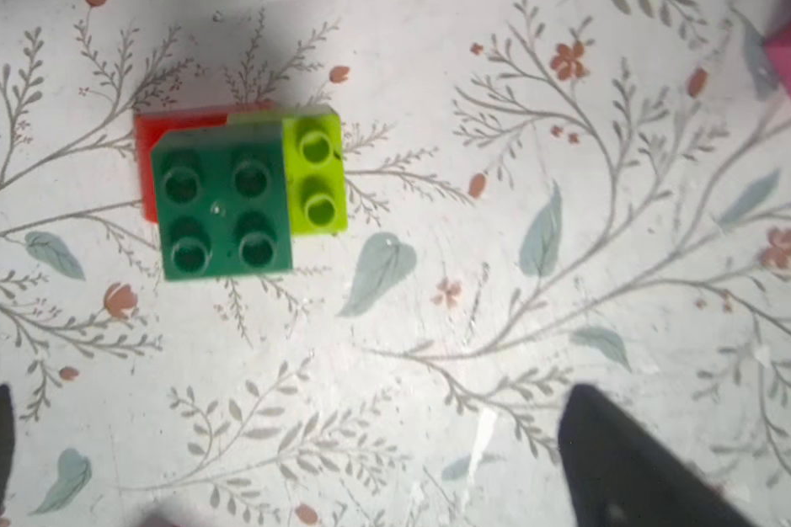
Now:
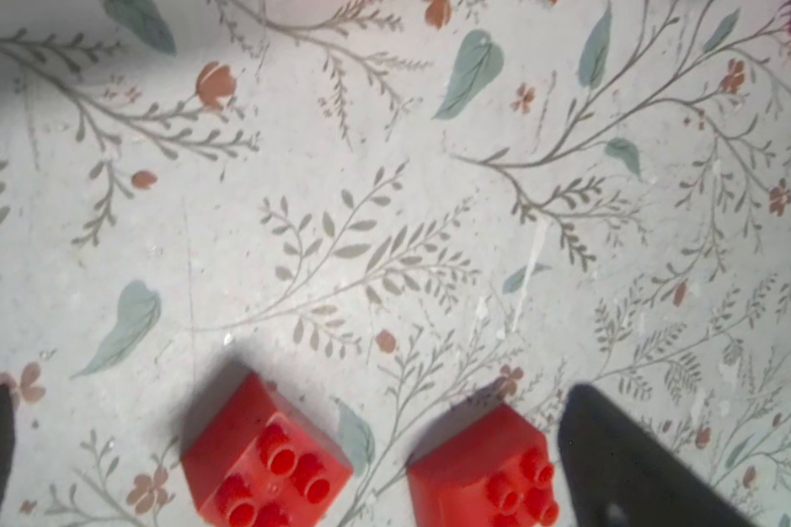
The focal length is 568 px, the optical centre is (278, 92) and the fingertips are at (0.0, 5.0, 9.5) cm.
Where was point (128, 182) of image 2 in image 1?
[57, 375]
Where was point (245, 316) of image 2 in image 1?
[164, 482]
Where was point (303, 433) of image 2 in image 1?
out of view
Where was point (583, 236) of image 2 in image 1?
[547, 428]
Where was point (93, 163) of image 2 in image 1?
[29, 362]
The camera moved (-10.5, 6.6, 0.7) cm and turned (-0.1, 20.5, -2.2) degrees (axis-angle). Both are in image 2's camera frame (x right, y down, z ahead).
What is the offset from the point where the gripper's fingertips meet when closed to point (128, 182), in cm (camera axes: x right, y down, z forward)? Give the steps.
Match in image 1: (57, 375)
Lens distortion: small
With the camera's turn undone = (57, 375) rotated by (0.1, -20.5, 2.2) degrees = (-244, 430)
Parallax in x = -244 − 128 = -372 px
Pixels from centre = -244 − 278 = -522 px
Depth = (focal length × move right − pixels from centre × move ahead) ÷ parallax = (568 × (-10.5) − (-522) × 0.7) ÷ (-372) = (-5964 − (-365.4)) ÷ (-372) = -5598.6 ÷ (-372) = 15.1 cm
Right of the camera ≈ -4.0 cm
Down from the camera ≈ 2.2 cm
From the fingertips = (right, down, depth) − fingertips = (-4.0, 2.2, 15.1) − (0.0, 5.0, 9.5) = (-4.0, -2.8, 5.6) cm
Is that point where the fingertips would close? no
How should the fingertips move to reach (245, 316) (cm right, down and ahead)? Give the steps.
Match in image 1: (164, 482)
Lens distortion: small
With the camera's turn undone = (164, 482) rotated by (0.1, -20.5, 2.2) degrees = (-93, 533)
Parallax in x = -93 − 245 = -338 px
Pixels from centre = -93 − 278 = -371 px
Depth = (focal length × move right − pixels from centre × move ahead) ÷ parallax = (568 × (-10.5) − (-371) × 0.7) ÷ (-338) = (-5964 − (-259.7)) ÷ (-338) = -5704.3 ÷ (-338) = 16.9 cm
Right of the camera ≈ -1.0 cm
Down from the camera ≈ 6.3 cm
From the fingertips = (right, down, depth) − fingertips = (-1.0, 6.3, 16.9) − (0.0, 5.0, 9.5) = (-1.0, 1.3, 7.4) cm
Is that point where the fingertips would close? no
